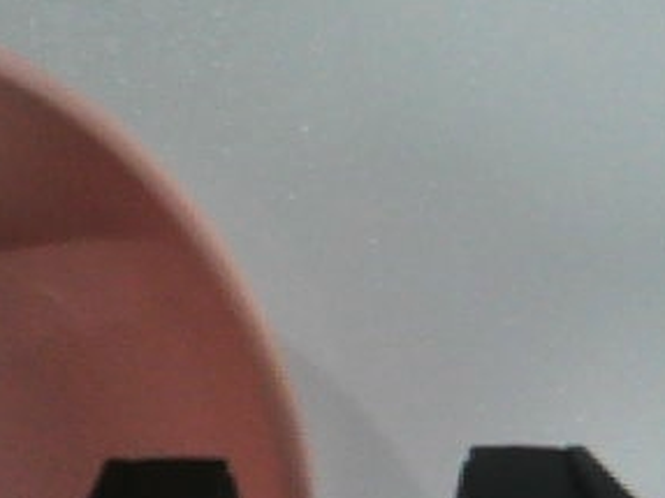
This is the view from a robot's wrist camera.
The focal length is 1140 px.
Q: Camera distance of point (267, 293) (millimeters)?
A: 191 millimeters
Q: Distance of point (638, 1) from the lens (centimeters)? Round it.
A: 19 centimeters
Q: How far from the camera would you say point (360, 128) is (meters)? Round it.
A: 0.19 meters
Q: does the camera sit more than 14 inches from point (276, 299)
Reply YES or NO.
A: NO
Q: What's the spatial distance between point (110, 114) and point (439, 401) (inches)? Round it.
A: 3 inches
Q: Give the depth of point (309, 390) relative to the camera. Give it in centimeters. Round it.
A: 19 centimeters
